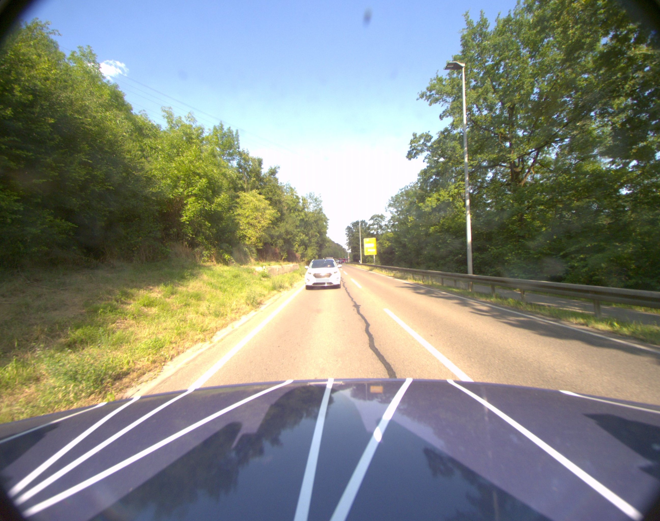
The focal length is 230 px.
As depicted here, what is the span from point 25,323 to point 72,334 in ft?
2.04

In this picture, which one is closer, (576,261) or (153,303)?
(153,303)

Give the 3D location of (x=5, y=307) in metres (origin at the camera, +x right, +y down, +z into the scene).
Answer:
(-5.76, 0.78, 4.10)

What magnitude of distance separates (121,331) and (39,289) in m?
1.92

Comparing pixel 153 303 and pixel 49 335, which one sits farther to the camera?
pixel 153 303

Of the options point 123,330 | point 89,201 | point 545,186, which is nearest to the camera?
point 123,330

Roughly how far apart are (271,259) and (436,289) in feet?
58.7

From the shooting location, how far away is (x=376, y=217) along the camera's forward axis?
71642mm

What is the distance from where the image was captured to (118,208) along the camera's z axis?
7456mm

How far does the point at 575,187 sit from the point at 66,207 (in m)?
18.5

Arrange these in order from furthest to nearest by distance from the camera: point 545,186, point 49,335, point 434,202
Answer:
point 434,202 → point 545,186 → point 49,335

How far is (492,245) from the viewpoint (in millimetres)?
14385

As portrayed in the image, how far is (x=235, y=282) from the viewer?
11.9 metres

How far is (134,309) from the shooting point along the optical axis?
5.78 m

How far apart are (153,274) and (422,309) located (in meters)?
9.65

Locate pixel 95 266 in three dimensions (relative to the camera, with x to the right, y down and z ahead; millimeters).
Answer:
(-7783, 110, 7644)

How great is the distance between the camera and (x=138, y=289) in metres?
7.03

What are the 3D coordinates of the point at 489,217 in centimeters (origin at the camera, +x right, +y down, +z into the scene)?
(1013, -293, 1487)

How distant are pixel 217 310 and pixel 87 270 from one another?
4512 mm

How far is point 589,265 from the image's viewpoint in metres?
8.82

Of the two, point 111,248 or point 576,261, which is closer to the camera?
point 111,248

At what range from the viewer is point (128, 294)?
644 cm

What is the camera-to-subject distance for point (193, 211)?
37.7 feet
